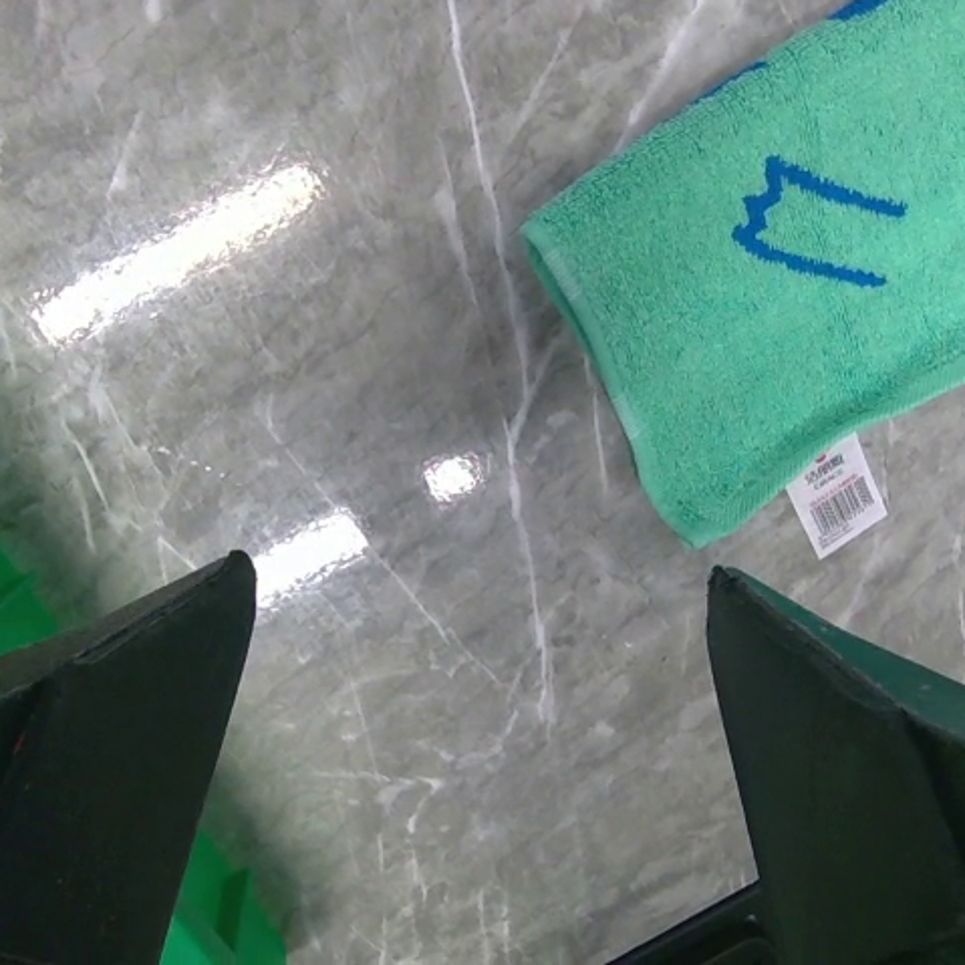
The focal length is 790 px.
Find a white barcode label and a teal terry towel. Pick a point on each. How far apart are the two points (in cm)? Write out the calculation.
White barcode label: at (837, 496), depth ≈ 27.9 cm
Teal terry towel: at (903, 198), depth ≈ 24.5 cm
Offset across the image ≈ 9.4 cm
Depth offset = 27.9 - 24.5 = 3.4 cm
Total distance = √(offset across the image² + depth offset²) = √(9.4² + 3.4²) = 10.0 cm
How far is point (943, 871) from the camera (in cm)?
6.8
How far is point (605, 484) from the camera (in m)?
0.263
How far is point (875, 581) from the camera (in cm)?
29.2
